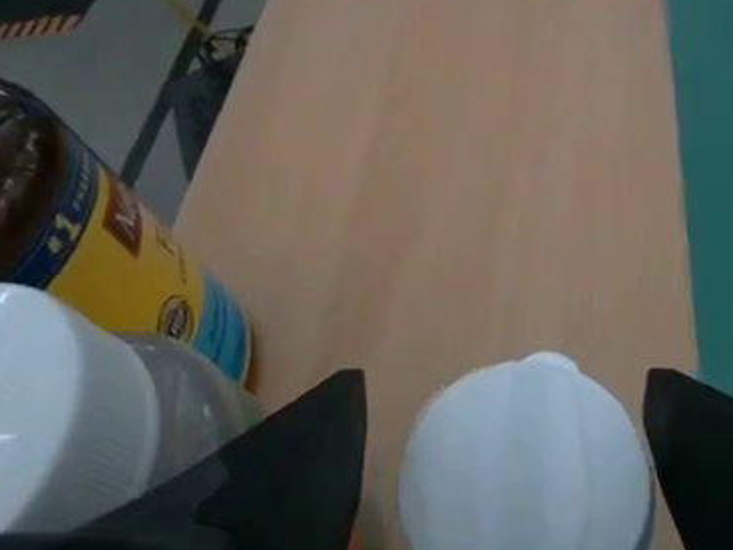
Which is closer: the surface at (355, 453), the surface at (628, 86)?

the surface at (355, 453)

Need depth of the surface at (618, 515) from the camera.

0.088 metres

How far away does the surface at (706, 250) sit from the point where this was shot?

0.347 metres

